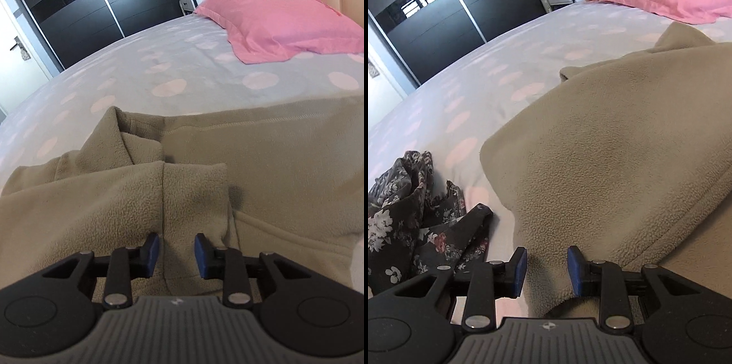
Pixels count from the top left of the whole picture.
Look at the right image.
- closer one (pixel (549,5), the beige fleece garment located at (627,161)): The beige fleece garment located at (627,161)
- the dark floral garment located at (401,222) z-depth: 20.9 cm
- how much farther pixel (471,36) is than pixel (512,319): 173.4 cm
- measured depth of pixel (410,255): 21.6 cm
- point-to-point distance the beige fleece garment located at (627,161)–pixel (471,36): 222.0 cm
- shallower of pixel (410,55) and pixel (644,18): Pixel (644,18)
